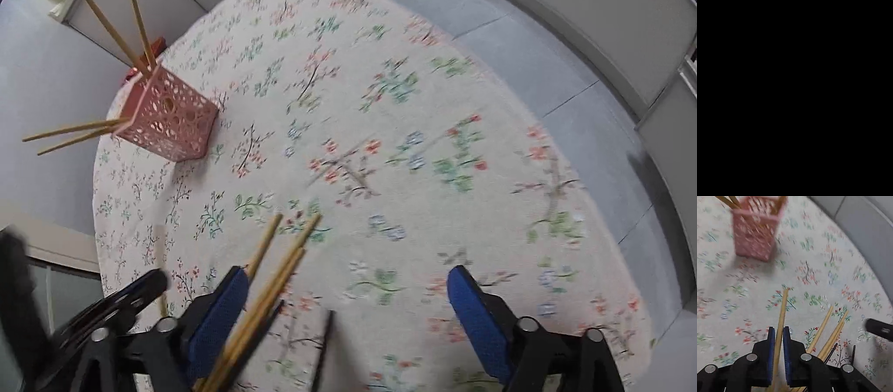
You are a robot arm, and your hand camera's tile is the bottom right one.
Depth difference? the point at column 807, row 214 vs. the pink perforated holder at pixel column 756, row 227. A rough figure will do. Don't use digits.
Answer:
One hundred seventy-one millimetres
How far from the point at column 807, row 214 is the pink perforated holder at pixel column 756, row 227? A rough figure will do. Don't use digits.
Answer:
Two hundred forty-three millimetres
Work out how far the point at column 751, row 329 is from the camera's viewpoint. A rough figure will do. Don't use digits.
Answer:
One hundred seventy-five millimetres
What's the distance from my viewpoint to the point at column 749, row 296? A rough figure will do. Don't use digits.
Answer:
One hundred ninety-eight millimetres
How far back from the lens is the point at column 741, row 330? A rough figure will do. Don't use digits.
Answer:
One hundred seventy millimetres
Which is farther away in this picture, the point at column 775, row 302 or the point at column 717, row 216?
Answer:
The point at column 717, row 216
